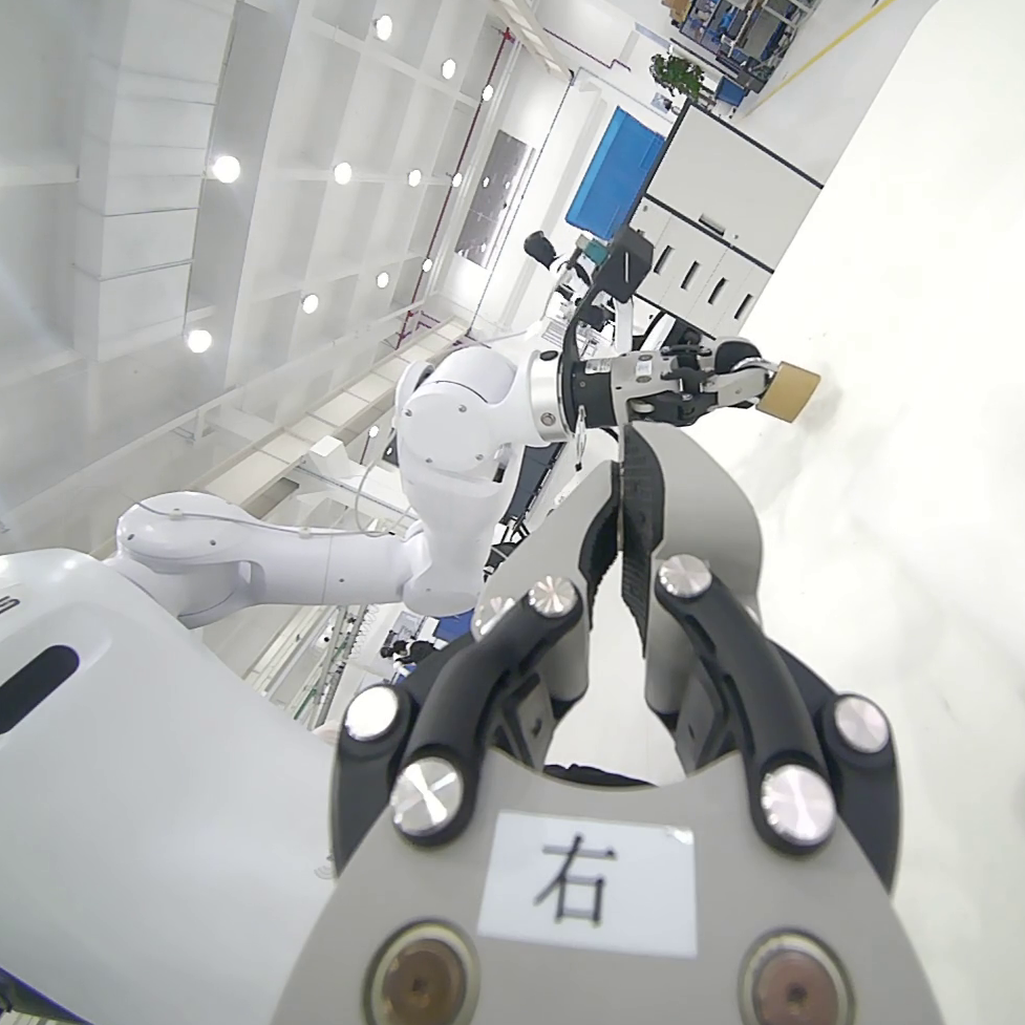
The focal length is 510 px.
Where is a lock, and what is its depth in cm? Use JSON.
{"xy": [791, 390], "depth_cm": 38.2}
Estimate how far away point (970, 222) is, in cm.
29.0
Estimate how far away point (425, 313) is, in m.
5.871
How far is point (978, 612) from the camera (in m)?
0.193
